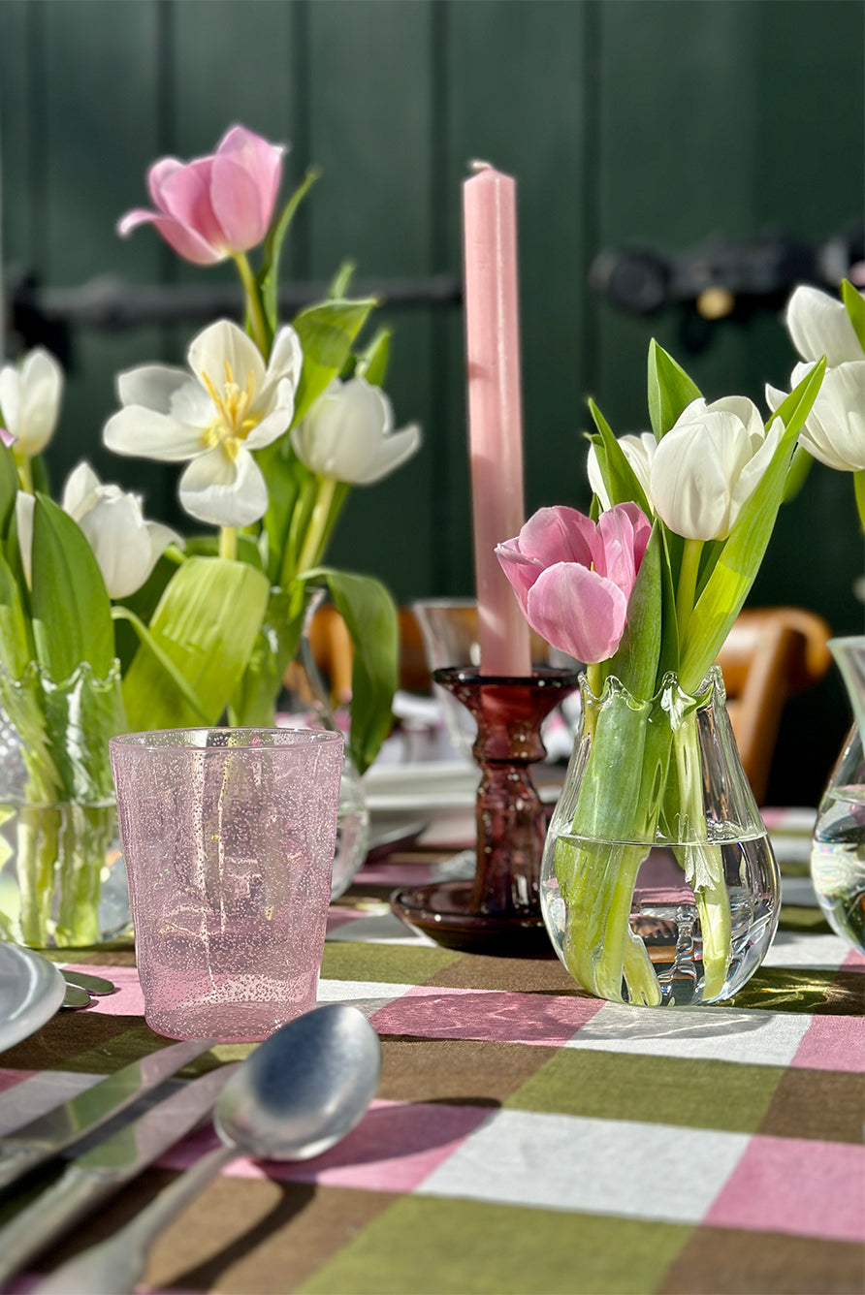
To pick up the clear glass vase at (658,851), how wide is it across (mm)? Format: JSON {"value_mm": 74}
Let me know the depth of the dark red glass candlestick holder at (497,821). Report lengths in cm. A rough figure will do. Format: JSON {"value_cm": 80}
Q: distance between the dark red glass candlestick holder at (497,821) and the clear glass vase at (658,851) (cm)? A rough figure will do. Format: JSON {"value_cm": 13}
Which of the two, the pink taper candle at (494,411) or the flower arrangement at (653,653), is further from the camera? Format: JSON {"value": "pink taper candle"}
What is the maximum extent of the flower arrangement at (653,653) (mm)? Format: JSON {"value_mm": 202}
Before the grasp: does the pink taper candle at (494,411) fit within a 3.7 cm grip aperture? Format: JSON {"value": true}
